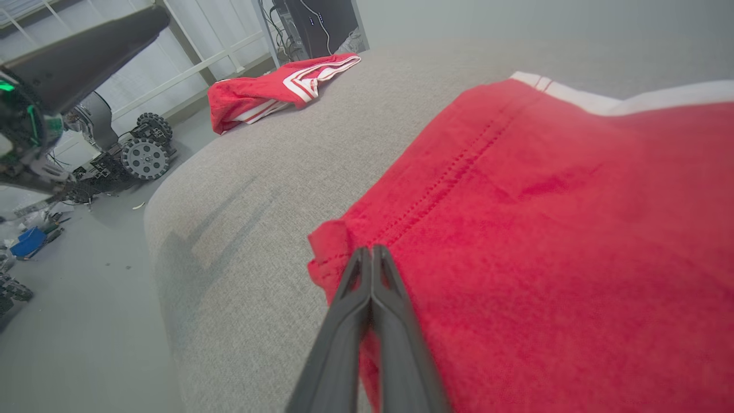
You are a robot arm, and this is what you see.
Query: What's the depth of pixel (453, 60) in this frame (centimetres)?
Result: about 30.0 centimetres
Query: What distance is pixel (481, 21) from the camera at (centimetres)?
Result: about 62.2 centimetres
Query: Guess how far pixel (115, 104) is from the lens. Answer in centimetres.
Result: about 183.7 centimetres
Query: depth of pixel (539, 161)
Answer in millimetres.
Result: about 107 millimetres
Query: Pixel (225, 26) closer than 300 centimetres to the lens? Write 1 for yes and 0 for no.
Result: 1
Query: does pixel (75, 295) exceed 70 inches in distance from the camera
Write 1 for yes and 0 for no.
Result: 0
